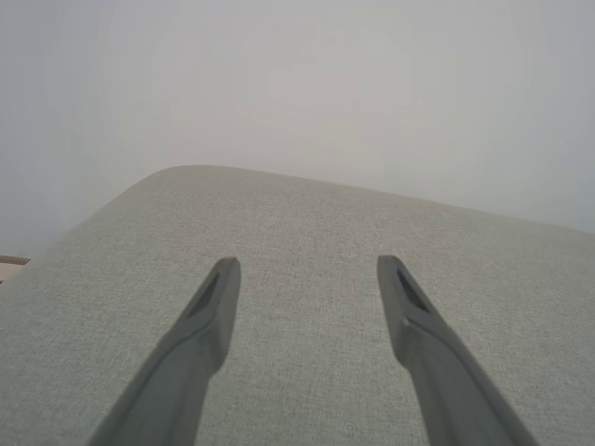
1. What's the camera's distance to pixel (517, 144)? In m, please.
About 0.616 m from the camera.
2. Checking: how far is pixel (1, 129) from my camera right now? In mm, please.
Its depth is about 661 mm.
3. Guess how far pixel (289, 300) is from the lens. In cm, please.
Close to 28.2 cm.
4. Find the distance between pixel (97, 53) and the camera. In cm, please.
I'd estimate 61.9 cm.
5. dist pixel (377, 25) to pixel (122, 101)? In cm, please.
That's roughly 48.6 cm.
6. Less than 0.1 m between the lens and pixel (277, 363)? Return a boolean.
False
